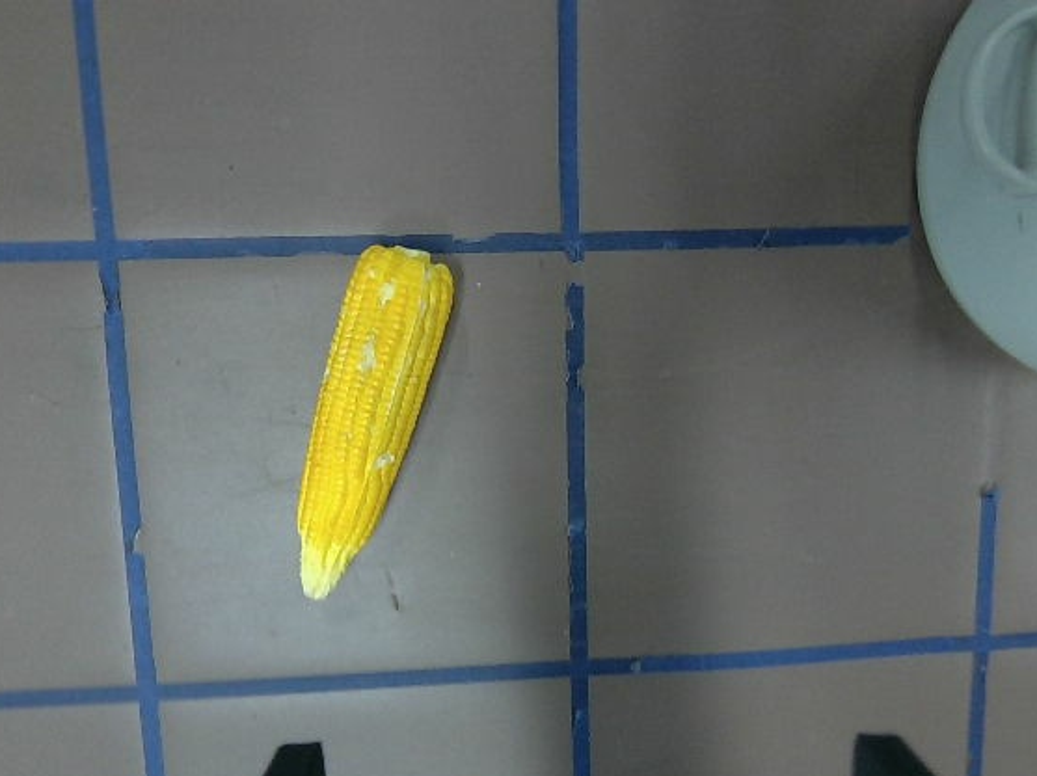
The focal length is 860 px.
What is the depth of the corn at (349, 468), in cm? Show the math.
Actual span ≈ 17.8 cm
Opposite edges: (313, 598), (412, 252)
Apparent span = √((412 - 313)² + (598 - 252)²) = 360 px
Distance = focal length · actual span / apparent span = 860 · 17.8 / 360 = 42.5 cm
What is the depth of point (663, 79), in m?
0.427
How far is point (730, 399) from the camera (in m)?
0.457
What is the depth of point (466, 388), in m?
0.447
